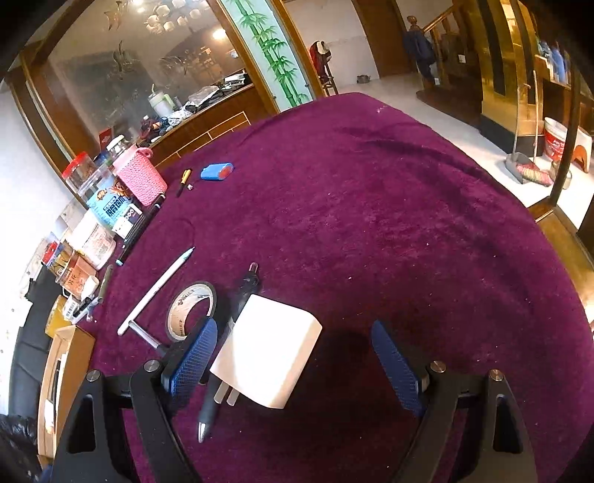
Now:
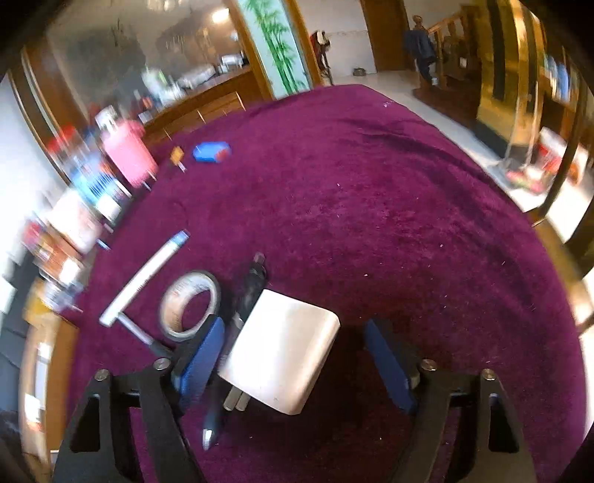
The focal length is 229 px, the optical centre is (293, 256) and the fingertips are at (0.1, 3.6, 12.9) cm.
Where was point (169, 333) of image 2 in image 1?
[175, 338]
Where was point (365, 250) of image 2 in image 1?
[352, 254]
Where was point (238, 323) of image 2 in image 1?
[231, 326]
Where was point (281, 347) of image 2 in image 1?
[267, 346]
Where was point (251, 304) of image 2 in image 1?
[241, 308]
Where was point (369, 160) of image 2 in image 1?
[362, 166]
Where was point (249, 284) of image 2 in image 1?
[243, 291]
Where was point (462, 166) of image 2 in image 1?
[453, 163]
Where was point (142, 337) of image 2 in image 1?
[152, 343]
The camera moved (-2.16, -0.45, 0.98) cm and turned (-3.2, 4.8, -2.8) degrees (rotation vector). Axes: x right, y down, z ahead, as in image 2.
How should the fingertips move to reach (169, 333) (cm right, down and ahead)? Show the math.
In image 1: (175, 338)
Lens distortion: too large to triangulate
Estimated depth ≈ 13.8 cm
Right of the camera ≈ -8.7 cm
Down from the camera ≈ 5.5 cm
From the fingertips = (right, down, depth) − fingertips = (-8.7, 5.5, 13.8) − (0.1, 3.6, 12.9) = (-8.8, 1.9, 0.9) cm
If I closed now, would that point be between the fingertips? no
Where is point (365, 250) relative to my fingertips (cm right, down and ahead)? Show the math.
In image 1: (352, 254)
Lens distortion: small
Corrected for the turn = (352, 254) rotated by (3.2, -4.8, 2.8) degrees = (332, 244)
Disparity in x = 332 − 365 = -33 px
Pixels from centre = 332 − 293 = 39 px
Depth = (focal length × move right − pixels from centre × move ahead) ÷ disparity = (229 × (-2.16) − 39 × 0.98) ÷ (-33) = (-494.64 − 38.22) ÷ (-33) = -532.86 ÷ (-33) = 16.1 cm
Right of the camera ≈ 5.3 cm
Down from the camera ≈ -0.4 cm
From the fingertips = (right, down, depth) − fingertips = (5.3, -0.4, 16.1) − (0.1, 3.6, 12.9) = (5.2, -4.0, 3.2) cm
If I closed now, would that point be between the fingertips? no
